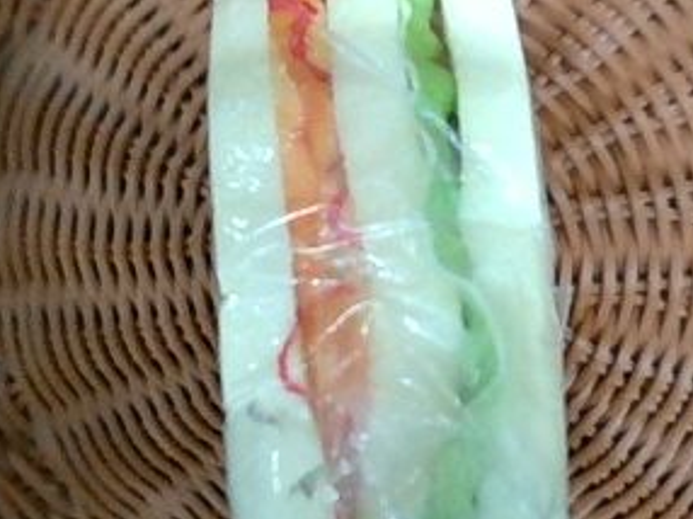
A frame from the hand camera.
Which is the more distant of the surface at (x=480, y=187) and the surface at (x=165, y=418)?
The surface at (x=165, y=418).
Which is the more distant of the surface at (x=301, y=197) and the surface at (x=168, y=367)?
The surface at (x=168, y=367).
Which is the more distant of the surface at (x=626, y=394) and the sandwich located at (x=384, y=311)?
The surface at (x=626, y=394).
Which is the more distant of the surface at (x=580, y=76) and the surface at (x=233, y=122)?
The surface at (x=580, y=76).
